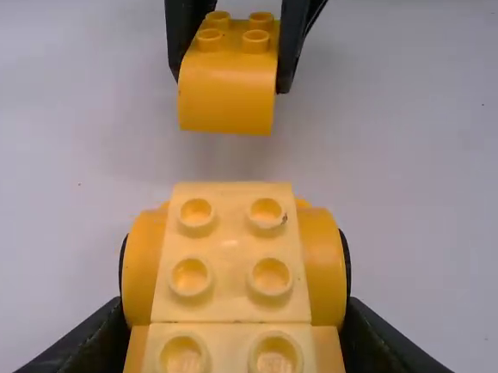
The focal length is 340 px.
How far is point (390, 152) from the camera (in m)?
0.150
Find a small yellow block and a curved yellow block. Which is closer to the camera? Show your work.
Small yellow block: pixel (227, 74), depth ≈ 10.8 cm
Curved yellow block: pixel (319, 231), depth ≈ 8.7 cm
Depths: 8.7 < 10.8
Closer: curved yellow block
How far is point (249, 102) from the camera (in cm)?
10.9
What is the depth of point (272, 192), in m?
0.089
